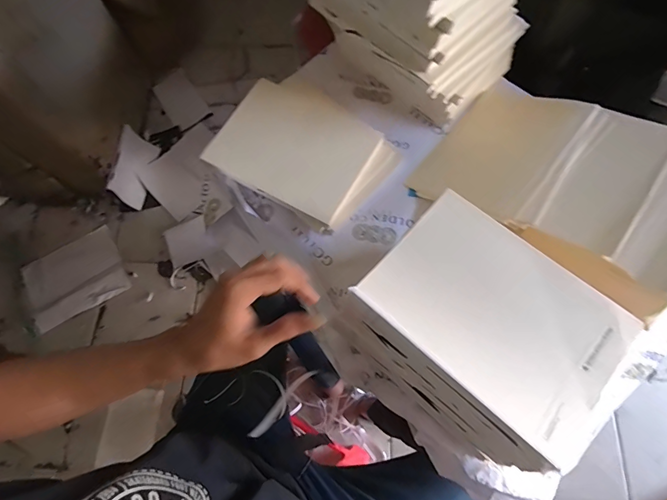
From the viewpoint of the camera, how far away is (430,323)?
1.206 ft

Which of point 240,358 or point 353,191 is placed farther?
point 353,191

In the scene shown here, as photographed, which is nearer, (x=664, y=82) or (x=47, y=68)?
(x=664, y=82)

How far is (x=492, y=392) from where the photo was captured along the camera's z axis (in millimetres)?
337

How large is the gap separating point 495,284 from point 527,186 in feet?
0.596

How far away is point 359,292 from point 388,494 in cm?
35.5

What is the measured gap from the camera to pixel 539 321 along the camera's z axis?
1.207 feet

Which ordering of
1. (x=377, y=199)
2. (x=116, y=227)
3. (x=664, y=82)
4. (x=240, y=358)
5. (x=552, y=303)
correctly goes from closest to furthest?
(x=240, y=358) < (x=552, y=303) < (x=377, y=199) < (x=664, y=82) < (x=116, y=227)

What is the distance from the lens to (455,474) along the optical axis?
0.493m

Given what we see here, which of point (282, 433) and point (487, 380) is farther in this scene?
point (282, 433)

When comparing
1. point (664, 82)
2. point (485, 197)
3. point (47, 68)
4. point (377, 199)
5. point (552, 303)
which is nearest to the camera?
point (552, 303)

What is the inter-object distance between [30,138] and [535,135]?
1.232 metres

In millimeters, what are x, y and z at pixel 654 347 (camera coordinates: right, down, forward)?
(426, 129, 509)

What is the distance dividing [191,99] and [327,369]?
1.304 m

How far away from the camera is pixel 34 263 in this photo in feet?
4.250

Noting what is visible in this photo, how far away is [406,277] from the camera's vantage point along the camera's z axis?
0.378m

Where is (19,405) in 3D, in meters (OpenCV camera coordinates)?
(-0.282, 0.139, 0.342)

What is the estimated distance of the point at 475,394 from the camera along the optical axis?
336mm

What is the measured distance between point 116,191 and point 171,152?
0.871 ft

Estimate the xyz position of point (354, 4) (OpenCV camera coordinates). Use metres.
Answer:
(0.027, -0.315, 0.492)

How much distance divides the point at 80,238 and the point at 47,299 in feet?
0.737

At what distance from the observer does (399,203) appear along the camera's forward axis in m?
0.574

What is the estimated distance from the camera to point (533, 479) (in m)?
0.463
